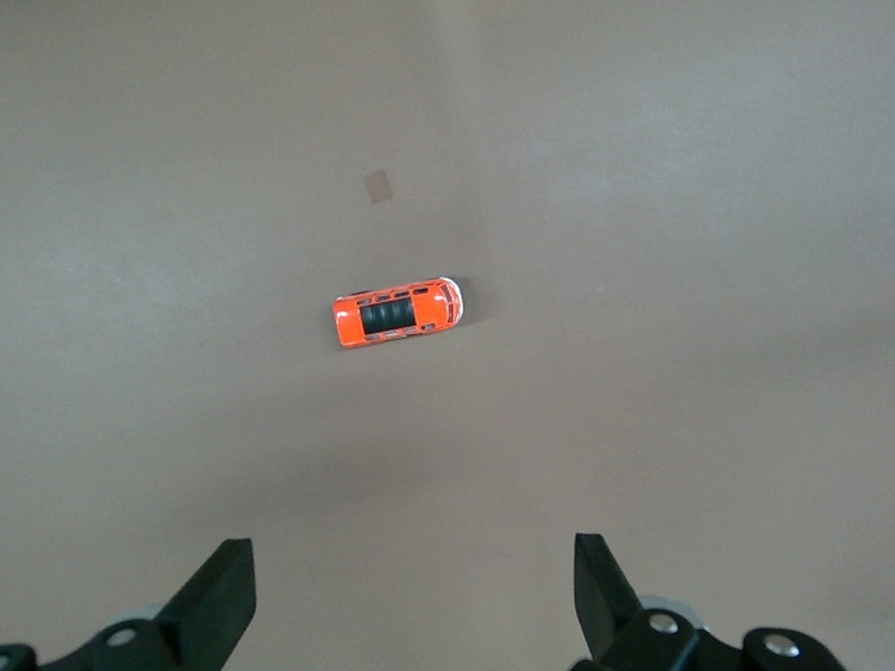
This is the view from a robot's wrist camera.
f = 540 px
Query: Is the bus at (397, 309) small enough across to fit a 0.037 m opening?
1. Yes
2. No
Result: 2
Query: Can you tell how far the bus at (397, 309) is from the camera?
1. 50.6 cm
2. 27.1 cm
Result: 1
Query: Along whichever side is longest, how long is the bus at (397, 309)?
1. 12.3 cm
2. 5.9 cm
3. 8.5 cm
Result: 1
